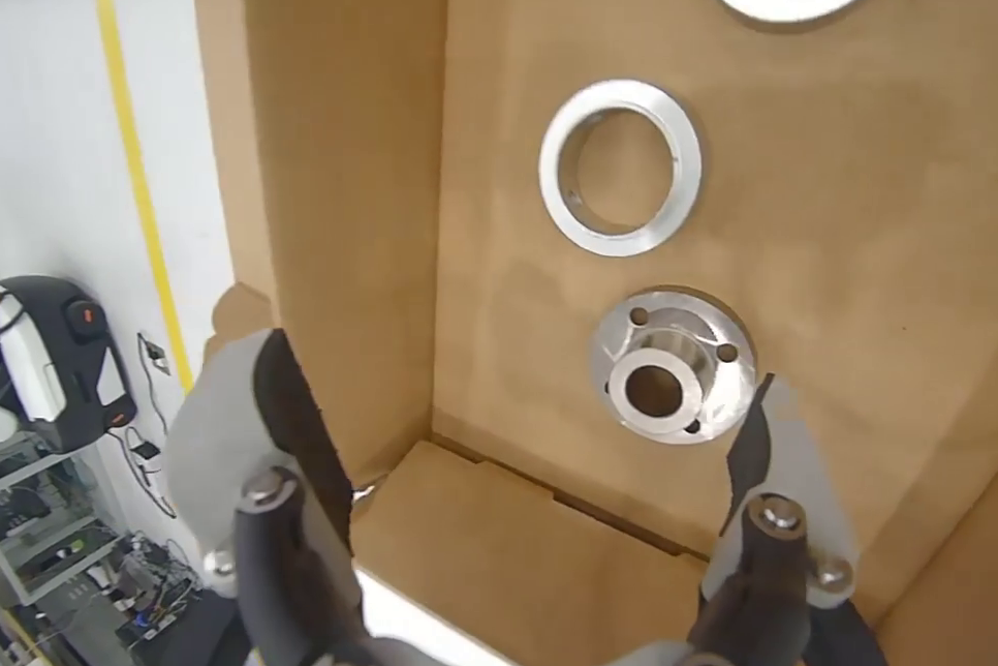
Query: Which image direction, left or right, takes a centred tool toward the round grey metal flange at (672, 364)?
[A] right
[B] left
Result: [A]
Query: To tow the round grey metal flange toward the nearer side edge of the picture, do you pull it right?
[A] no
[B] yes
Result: [B]
